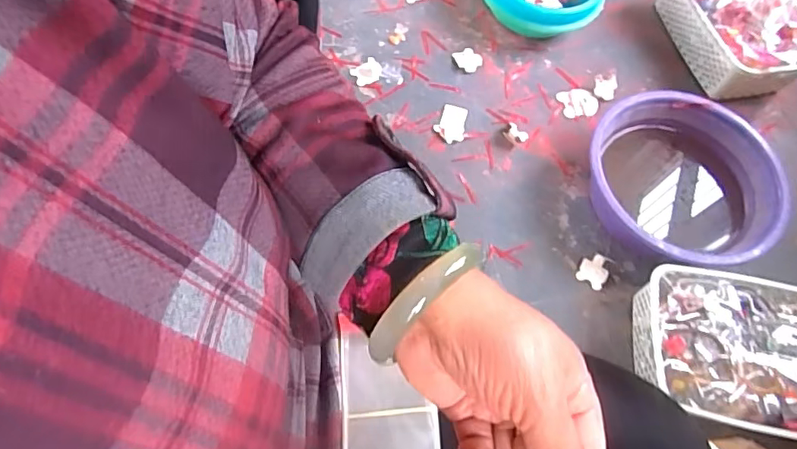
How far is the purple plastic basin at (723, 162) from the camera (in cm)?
86.4
